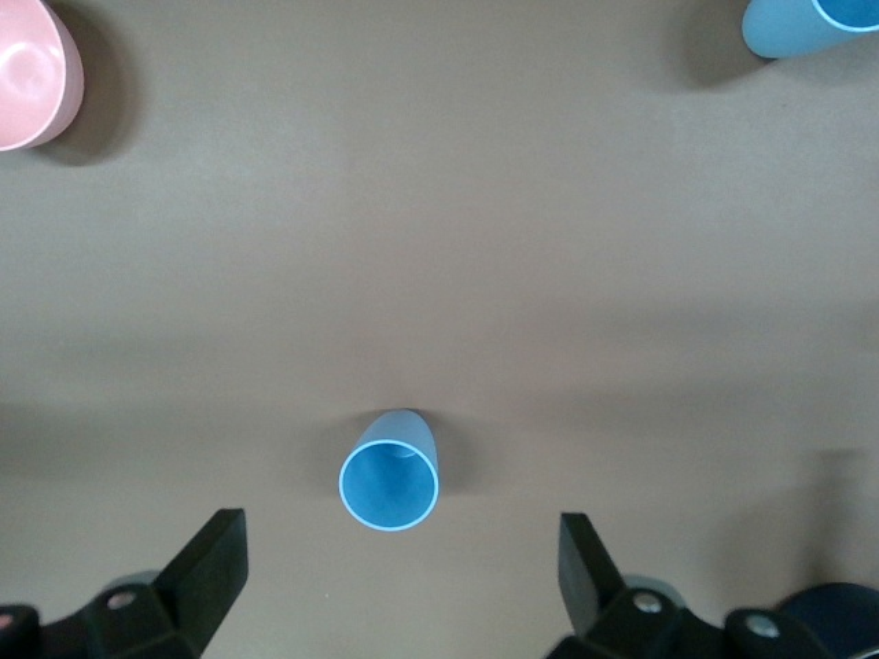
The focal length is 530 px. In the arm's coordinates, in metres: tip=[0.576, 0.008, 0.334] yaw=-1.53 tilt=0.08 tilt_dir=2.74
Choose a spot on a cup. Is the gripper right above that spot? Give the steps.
Cup: pixel (389, 477)
Going straight down, the gripper lands at: (440, 327)
Offset right in the picture ≈ -0.047 m
Offset up in the picture ≈ -0.132 m
Picture right, in the arm's axes = (cos(yaw), sin(yaw)) = (cos(-1.53), sin(-1.53)) = (0.041, -0.999)
Picture up, in the arm's axes = (-sin(yaw), cos(yaw)) = (0.999, 0.041)
Move = offset right × picture right + offset up × picture up = -0.047 × (0.041, -0.999) + (-0.132) × (0.999, 0.041) = (-0.134, 0.042) m
Target = tip + move = (0.576, 0.008) + (-0.134, 0.042) = (0.442, 0.050) m
Length of the move = √((-0.134)² + 0.042²) = 0.140 m
Lined up (within 0.02 m)? 0.140 ≥ 0.02, so no
